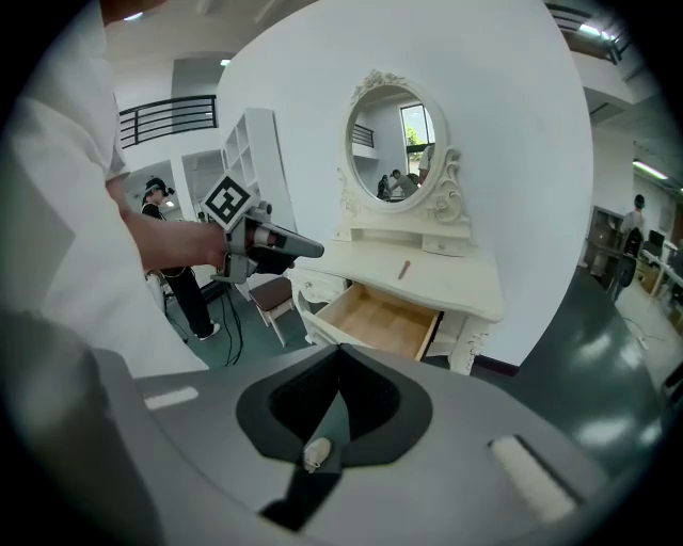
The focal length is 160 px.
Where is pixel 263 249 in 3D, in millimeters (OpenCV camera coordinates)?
(-123, -33, 233)

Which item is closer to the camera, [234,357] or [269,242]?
[269,242]

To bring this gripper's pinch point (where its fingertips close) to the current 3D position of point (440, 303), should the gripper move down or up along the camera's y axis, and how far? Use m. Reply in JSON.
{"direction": "down", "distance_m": 0.034}

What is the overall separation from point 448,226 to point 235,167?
2058 mm

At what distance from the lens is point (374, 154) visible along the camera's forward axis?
749mm

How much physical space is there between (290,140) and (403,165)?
978 mm

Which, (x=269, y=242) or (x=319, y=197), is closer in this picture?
(x=269, y=242)

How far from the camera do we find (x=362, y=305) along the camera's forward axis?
0.624m

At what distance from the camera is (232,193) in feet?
0.604

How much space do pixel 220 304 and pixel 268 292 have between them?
4.328ft

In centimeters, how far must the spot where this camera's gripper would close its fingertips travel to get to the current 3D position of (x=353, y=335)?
42.6

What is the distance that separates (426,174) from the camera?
2.063 feet

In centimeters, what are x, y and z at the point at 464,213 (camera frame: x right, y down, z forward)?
(53.7, -24.8, 59.1)

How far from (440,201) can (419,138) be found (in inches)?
12.27

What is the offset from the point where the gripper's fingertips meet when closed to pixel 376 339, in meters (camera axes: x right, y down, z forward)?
(0.111, 0.163, 0.365)

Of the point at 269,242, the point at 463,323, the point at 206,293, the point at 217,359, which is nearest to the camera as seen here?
the point at 269,242

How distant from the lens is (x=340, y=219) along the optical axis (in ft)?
3.317

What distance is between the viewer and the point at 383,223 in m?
0.823

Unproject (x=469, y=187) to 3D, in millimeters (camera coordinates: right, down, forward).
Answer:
(538, -354, 539)

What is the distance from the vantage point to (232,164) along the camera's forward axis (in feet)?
4.486

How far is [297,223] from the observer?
148.9 centimetres

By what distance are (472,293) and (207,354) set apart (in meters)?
1.992

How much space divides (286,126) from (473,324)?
169.6 centimetres

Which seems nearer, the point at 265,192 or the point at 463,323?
the point at 463,323

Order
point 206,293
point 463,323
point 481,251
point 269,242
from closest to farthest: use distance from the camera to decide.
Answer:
point 269,242 < point 463,323 < point 481,251 < point 206,293

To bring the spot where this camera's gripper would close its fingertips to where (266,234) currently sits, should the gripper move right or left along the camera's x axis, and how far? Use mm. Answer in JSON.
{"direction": "left", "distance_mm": 105}

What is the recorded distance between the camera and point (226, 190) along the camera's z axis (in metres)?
0.182
